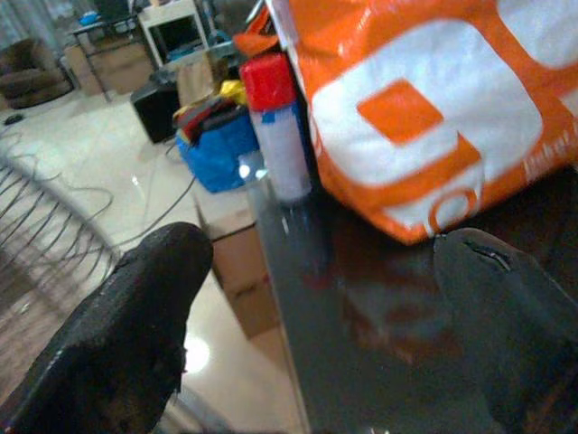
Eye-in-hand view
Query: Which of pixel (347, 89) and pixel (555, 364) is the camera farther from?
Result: Pixel (347, 89).
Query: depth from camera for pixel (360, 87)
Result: 305 millimetres.
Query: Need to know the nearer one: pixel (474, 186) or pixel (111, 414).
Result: Pixel (111, 414).
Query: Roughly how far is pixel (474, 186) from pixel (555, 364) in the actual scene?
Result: 297 millimetres.
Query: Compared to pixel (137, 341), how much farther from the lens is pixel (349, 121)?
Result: 252 millimetres.
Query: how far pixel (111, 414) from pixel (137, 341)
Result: 12 millimetres.
